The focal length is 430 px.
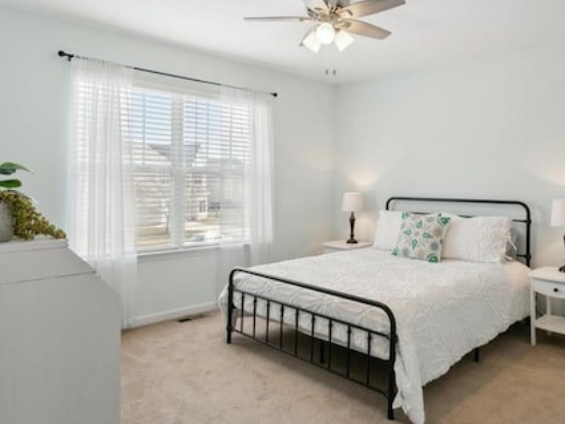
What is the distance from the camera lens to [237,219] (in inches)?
182

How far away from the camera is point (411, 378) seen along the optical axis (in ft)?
7.27

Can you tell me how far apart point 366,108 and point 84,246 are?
3.33 meters

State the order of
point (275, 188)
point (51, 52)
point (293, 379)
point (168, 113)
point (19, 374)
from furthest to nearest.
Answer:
point (275, 188)
point (168, 113)
point (51, 52)
point (293, 379)
point (19, 374)

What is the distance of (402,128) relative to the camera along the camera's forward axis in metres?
4.71

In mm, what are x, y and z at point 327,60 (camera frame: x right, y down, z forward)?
(475, -1566, 4353)

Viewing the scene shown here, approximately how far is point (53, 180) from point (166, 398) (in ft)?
6.40

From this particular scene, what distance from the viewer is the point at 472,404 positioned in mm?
2426

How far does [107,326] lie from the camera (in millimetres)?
1366

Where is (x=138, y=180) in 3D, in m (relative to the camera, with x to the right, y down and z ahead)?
(-1.27, -0.29, 4.00)

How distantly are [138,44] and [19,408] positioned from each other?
11.1 ft

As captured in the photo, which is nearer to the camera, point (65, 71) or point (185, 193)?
point (65, 71)

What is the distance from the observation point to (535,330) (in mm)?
3376

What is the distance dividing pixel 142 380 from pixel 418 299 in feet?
5.99

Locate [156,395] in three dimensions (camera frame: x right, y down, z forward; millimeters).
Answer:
(-740, 1090, 2710)

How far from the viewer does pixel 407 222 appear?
399cm

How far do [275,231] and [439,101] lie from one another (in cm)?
229

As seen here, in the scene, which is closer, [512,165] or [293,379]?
[293,379]

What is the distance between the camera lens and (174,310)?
424cm

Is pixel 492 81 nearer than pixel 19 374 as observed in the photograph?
No

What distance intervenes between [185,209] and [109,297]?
9.80 feet

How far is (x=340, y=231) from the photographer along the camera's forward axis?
5.43 meters

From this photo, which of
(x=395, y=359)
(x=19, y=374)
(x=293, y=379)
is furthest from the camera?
(x=293, y=379)
